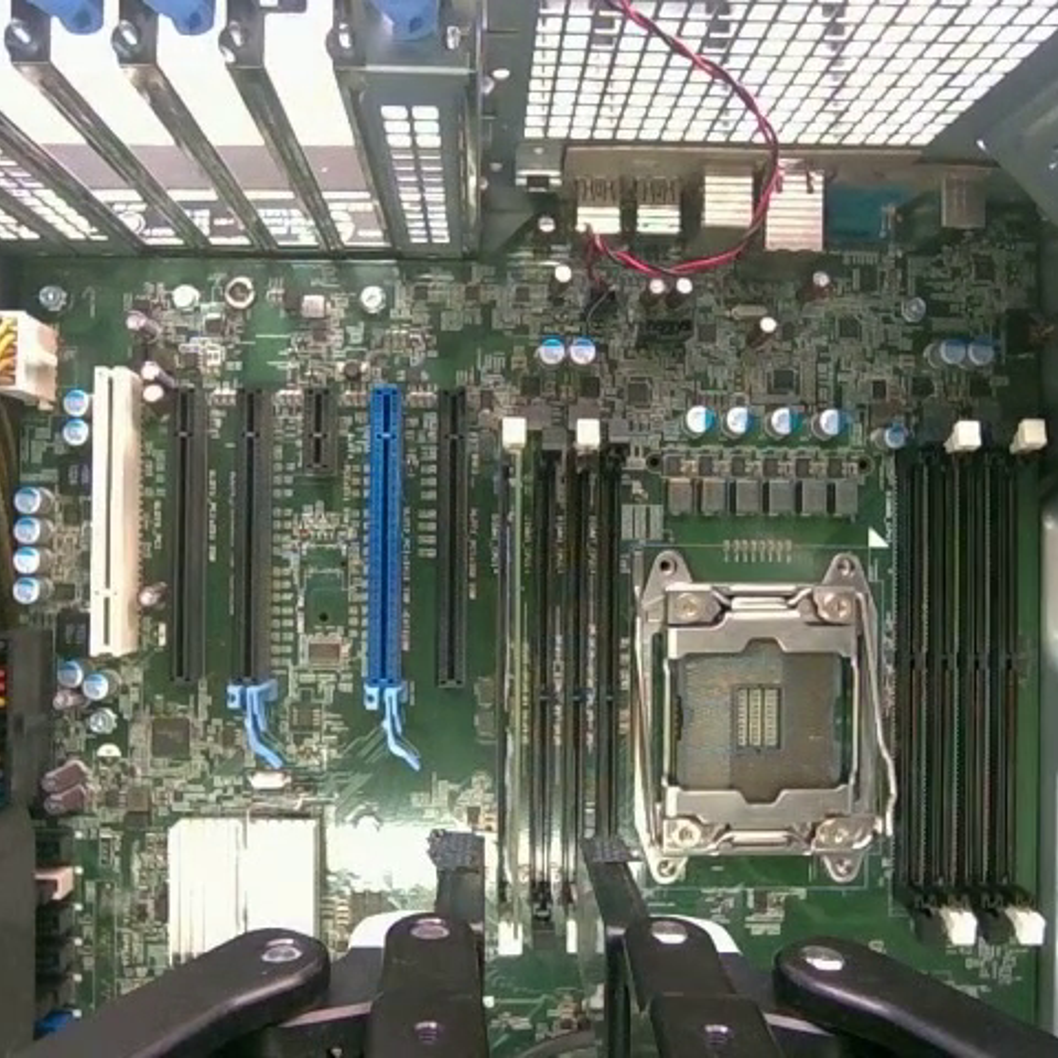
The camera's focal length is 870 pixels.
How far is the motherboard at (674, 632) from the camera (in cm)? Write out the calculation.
Real span ~ 30.3 cm
Edge pixels: (61, 668), (1036, 611)
Span in the image = sqrt((1036 - 61)**2 + (668 - 611)**2) = 977 px
Depth = focal length * real span / span in the image = 870 * 30.3 / 977 = 27.0 cm
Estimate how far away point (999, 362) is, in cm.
27.5
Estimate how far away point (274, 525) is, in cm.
27.1
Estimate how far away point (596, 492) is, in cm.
27.0
